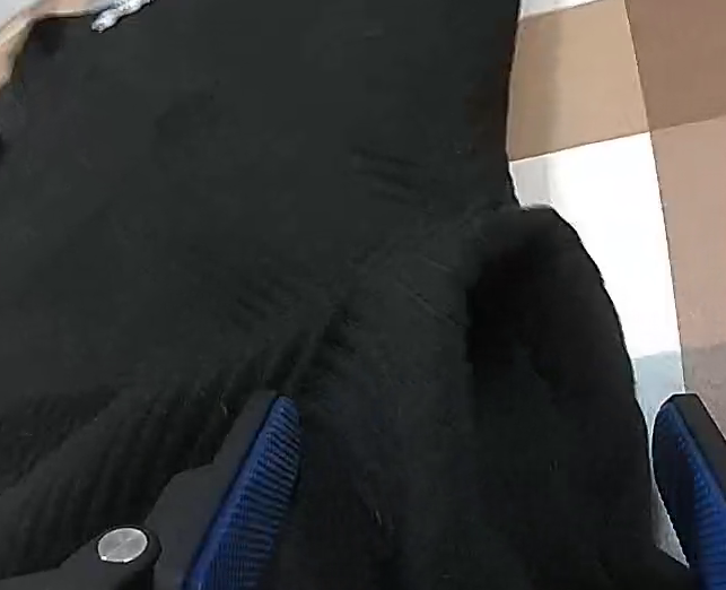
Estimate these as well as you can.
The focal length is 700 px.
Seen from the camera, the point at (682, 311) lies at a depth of 0.14 meters.
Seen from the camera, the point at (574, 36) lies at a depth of 0.20 meters.
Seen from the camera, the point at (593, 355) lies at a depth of 0.14 meters.
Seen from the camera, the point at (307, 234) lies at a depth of 0.20 meters.
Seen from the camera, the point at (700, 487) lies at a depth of 0.09 meters.
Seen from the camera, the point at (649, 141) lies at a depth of 0.17 meters.
